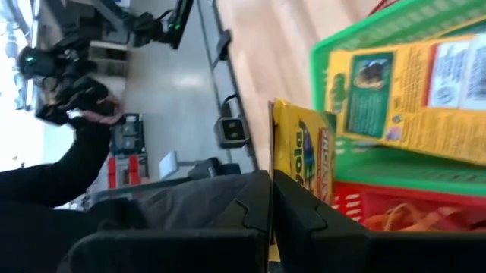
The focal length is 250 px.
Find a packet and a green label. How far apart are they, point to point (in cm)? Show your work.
Packet: at (405, 92), depth ≈ 15.6 cm
Green label: at (370, 83), depth ≈ 17.4 cm
Offset in the image plane ≈ 1.7 cm
Depth offset = 17.4 − 15.6 = 1.8 cm
Total distance = √(offset in the image plane² + depth offset²) = √(1.7² + 1.8²) = 2.5 cm
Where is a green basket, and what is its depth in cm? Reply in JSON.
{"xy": [377, 165], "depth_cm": 18.6}
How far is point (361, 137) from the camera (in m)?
0.183
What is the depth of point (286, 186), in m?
0.085
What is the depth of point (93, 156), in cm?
64.7
